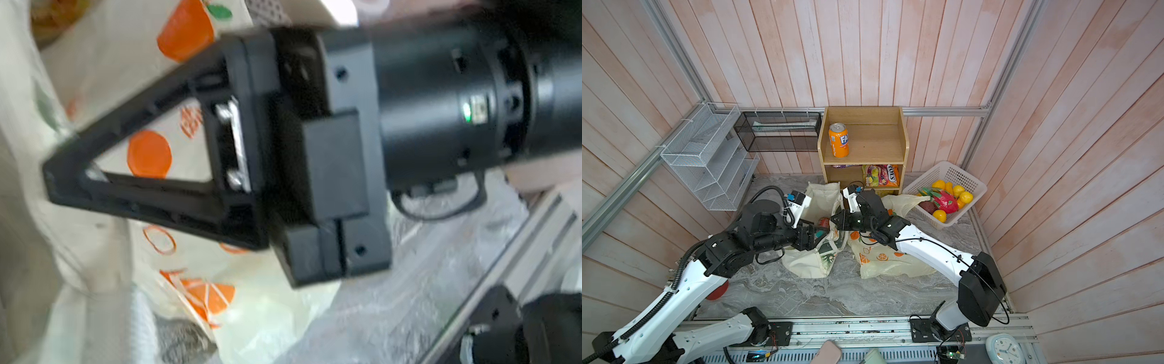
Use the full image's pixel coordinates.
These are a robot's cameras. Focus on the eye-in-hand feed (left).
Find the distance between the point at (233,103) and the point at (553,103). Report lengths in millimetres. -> 100 millimeters
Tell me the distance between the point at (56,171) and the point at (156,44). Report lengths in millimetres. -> 270 millimeters
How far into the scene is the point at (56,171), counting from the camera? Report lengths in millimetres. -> 154 millimeters
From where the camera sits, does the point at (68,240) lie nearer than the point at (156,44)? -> Yes
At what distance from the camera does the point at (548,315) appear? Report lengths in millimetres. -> 475 millimeters
